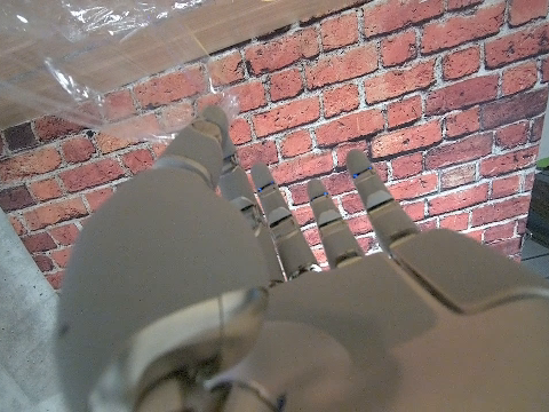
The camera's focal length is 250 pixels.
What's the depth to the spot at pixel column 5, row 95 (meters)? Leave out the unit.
0.456
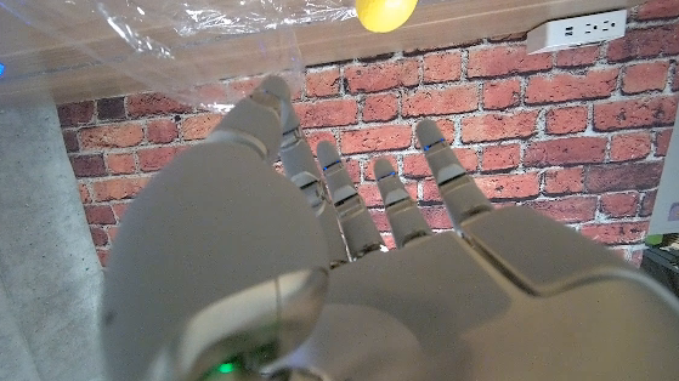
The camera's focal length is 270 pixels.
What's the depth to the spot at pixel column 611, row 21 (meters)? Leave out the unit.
0.523
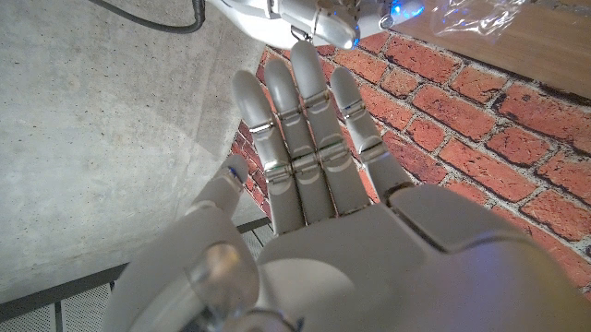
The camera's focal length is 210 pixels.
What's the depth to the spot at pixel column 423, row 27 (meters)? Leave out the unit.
0.472
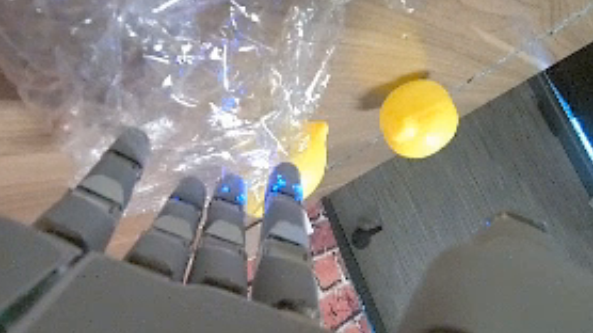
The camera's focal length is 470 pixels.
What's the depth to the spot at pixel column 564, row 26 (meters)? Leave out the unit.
0.481
